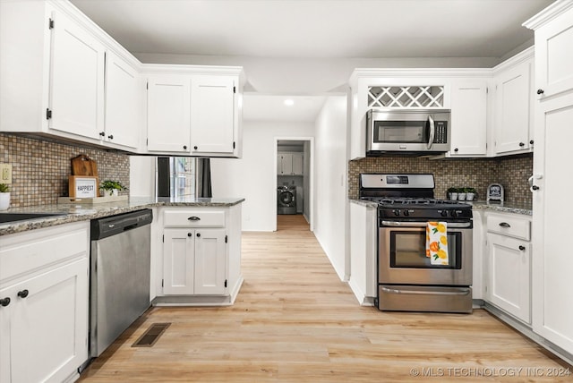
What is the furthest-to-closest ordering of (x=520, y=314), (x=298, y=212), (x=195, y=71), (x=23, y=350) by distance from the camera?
(x=298, y=212) → (x=195, y=71) → (x=520, y=314) → (x=23, y=350)

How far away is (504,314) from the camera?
2359 millimetres

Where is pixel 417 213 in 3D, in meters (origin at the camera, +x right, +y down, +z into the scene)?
(1.07, 0.18, 2.48)

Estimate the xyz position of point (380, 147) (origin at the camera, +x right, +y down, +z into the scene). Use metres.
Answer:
(0.86, -0.41, 2.81)

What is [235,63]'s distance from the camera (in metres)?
3.27

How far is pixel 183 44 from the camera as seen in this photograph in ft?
9.92

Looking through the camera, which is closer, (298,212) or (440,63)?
(440,63)

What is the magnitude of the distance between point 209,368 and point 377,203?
1685 millimetres

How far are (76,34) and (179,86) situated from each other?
3.26 feet

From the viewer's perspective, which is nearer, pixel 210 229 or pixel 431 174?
pixel 210 229

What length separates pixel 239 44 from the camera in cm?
298

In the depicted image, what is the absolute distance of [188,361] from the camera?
1781mm

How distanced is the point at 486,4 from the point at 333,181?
2.44 metres

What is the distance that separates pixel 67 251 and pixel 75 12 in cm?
145

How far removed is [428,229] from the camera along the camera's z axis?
2.44 metres

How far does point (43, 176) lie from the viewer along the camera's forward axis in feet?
6.84

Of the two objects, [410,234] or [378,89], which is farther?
[378,89]

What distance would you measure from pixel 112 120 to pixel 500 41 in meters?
3.53

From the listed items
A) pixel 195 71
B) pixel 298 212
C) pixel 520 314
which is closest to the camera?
pixel 520 314

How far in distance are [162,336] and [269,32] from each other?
2.60m

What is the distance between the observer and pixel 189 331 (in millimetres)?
2141

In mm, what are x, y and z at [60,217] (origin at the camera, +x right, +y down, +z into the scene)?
(-1070, 121, 1441)

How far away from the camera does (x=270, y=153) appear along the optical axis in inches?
254
